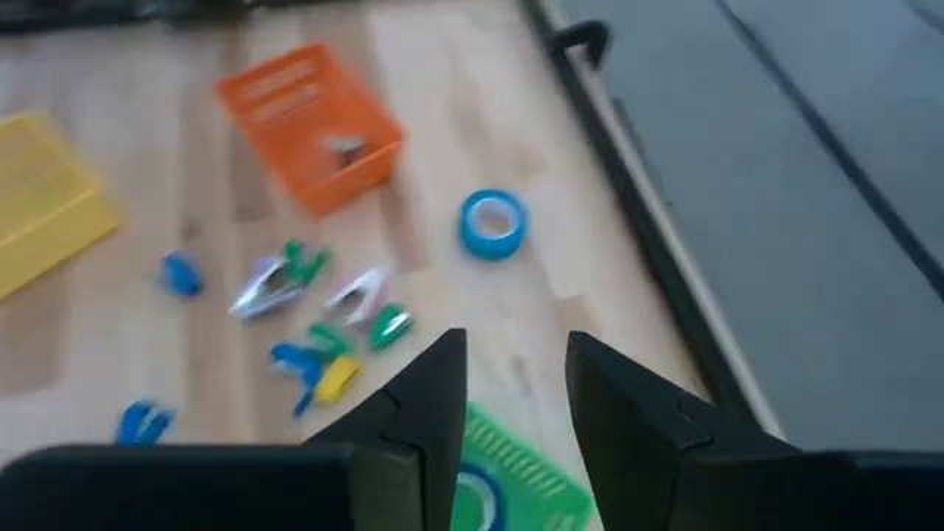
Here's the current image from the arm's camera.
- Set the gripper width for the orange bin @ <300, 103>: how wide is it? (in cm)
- 15.3 centimetres.
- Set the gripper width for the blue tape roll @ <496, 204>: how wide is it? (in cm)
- 5.8 centimetres.
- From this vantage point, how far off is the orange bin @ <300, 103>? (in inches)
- 19.2 inches.
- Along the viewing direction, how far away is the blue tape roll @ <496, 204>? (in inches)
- 17.1 inches.
